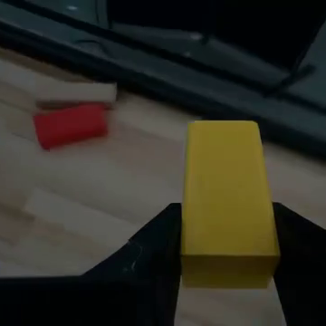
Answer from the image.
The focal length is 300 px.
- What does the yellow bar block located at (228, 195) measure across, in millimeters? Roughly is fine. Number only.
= 29
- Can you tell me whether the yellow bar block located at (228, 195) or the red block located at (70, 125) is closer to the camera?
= yellow bar block
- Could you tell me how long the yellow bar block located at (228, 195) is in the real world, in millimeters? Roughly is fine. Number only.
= 64
